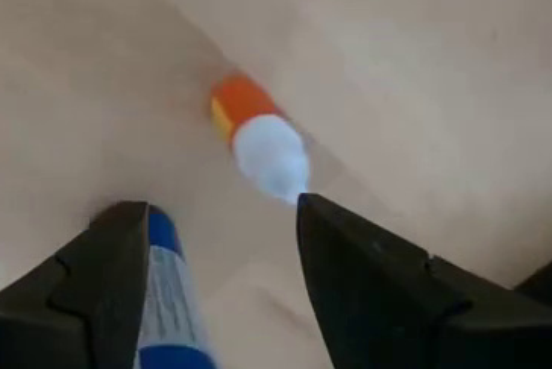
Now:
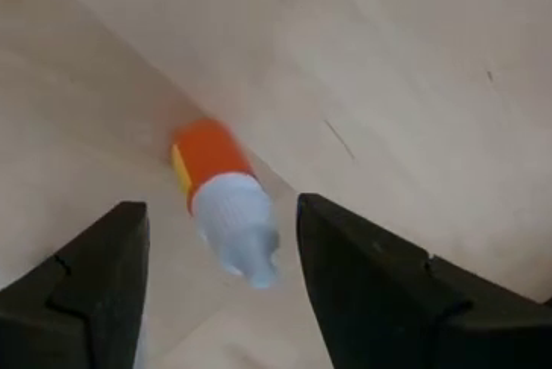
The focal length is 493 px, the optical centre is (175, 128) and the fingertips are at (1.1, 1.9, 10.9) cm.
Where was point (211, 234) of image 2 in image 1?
[251, 170]
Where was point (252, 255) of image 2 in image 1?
[290, 183]
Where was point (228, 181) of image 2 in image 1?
[263, 122]
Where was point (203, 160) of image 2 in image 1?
[240, 105]
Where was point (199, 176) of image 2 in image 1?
[238, 119]
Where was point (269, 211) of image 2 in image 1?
[301, 146]
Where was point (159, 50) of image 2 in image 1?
[201, 15]
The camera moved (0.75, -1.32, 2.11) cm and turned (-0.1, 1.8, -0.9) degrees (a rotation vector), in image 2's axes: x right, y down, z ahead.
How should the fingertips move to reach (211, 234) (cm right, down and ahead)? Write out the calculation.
In image 1: (251, 170)
Lens distortion: small
Without the rotation = (251, 170) rotated by (0.1, -1.8, 0.9) degrees = (235, 170)
Parallax in y = 170 − 234 = -64 px
Pixels from centre = 170 − 128 = 42 px
Depth = (focal length × move down − pixels from centre × move ahead) / parallax = (493 × (-1.32) − 42 × 2.11) / (-64) = (-650.76 − 88.62) / (-64) = -739.38 / (-64) = 11.6 cm
Right of the camera = (x − centre x) × depth / focal length = (211 − 175) × 11.6 / 493 = 0.8 cm
Down from the camera = (y − centre y) × depth / focal length = (234 − 128) × 11.6 / 493 = 2.5 cm
Offset = (right, down, depth) − fingertips = (0.8, 2.5, 11.6) − (1.1, 1.9, 10.9) = (-0.3, 0.6, 0.7) cm
Is that point where the fingertips would close? yes
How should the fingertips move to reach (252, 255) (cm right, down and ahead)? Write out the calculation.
In image 1: (290, 183)
Lens distortion: small
Without the rotation = (290, 183) rotated by (0.1, -1.8, 0.9) degrees = (273, 183)
Parallax in y = 183 − 255 = -72 px
Pixels from centre = 183 − 128 = 55 px
Depth = (focal length × move down − pixels from centre × move ahead) / parallax = (493 × (-1.32) − 55 × 2.11) / (-72) = (-650.76 − 116.05) / (-72) = -766.81 / (-72) = 10.7 cm
Right of the camera = (x − centre x) × depth / focal length = (252 − 175) × 10.7 / 493 = 1.7 cm
Down from the camera = (y − centre y) × depth / focal length = (255 − 128) × 10.7 / 493 = 2.8 cm
Offset = (right, down, depth) − fingertips = (1.7, 2.8, 10.7) − (1.1, 1.9, 10.9) = (0.6, 0.9, -0.2) cm
Is that point where the fingertips would close? yes
